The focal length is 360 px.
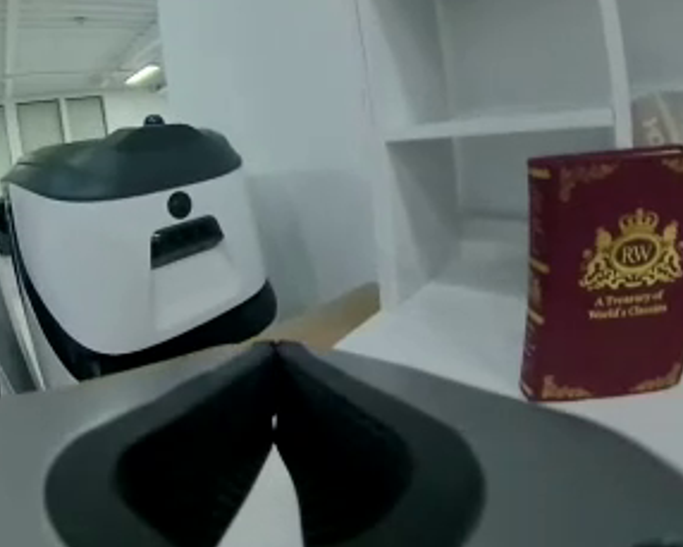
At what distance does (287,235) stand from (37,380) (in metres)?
1.135

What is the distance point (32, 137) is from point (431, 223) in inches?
245.52

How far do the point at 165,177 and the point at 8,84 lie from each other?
5403 millimetres

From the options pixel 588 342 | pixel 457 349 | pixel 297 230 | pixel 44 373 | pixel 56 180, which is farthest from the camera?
pixel 297 230

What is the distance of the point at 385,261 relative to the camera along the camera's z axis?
1.716 ft

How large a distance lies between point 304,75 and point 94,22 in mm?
3828

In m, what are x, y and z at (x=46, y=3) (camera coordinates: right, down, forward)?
(-2.653, -2.285, 1.938)

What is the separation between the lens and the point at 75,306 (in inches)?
22.77

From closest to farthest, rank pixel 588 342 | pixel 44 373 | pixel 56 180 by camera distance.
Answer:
1. pixel 588 342
2. pixel 56 180
3. pixel 44 373

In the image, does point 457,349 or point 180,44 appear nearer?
point 457,349

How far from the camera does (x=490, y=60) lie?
1.722 feet

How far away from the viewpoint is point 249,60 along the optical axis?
34.92 inches

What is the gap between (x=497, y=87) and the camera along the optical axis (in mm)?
539

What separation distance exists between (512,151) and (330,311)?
1.470 ft

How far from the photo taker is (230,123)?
1056mm

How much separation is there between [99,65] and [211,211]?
5.256 meters

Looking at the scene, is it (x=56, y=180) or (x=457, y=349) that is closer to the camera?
(x=457, y=349)

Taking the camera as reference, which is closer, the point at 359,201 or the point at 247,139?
the point at 359,201

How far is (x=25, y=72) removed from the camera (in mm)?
3264

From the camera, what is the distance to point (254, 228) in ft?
2.862

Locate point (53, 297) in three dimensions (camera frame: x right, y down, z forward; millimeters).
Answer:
(-542, 79, 579)

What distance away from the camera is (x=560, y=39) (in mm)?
446

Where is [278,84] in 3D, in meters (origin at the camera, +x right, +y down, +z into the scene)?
(-0.160, -0.497, 0.855)
